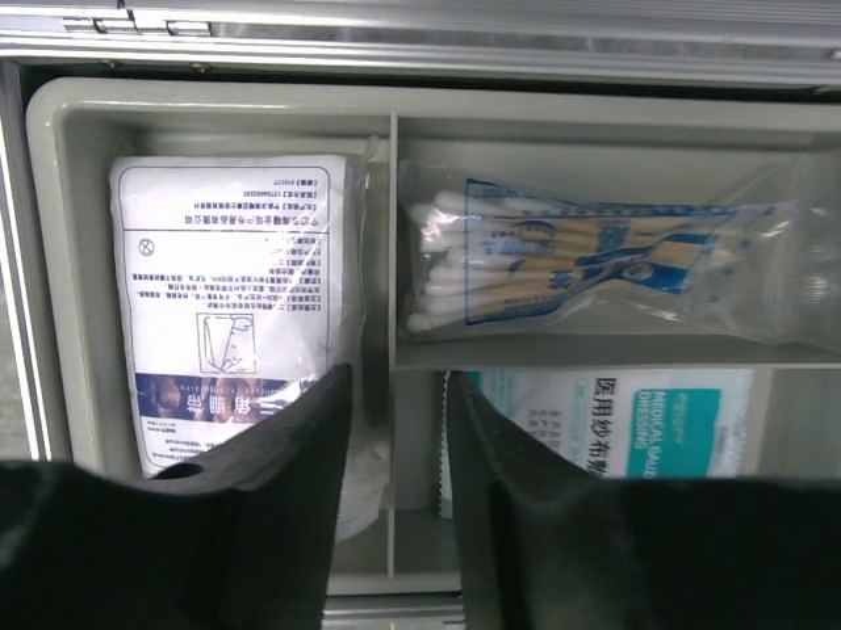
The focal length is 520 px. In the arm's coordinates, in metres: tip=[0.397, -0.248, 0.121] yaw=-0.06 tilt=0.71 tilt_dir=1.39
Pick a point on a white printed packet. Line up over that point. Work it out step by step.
White printed packet: at (238, 263)
Going straight down, the gripper lands at: (398, 379)
Gap right in the image ~ -0.042 m
Gap up in the image ~ 0.035 m
Image right, in the arm's axes = (cos(yaw), sin(yaw)) = (cos(-0.06), sin(-0.06)) = (0.998, -0.060)
Image up, in the arm's axes = (-sin(yaw), cos(yaw)) = (0.060, 0.998)
Move = gap right * image right + gap up * image up = -0.042 * (0.998, -0.060) + 0.035 * (0.060, 0.998) = (-0.040, 0.037) m
Goal = tip + move = (0.397, -0.248) + (-0.040, 0.037) = (0.357, -0.211) m
Distance to move = sqrt((-0.040)**2 + 0.037**2) = 0.054 m
Already lined up (within 0.02 m)? 0.054 >= 0.02, so no
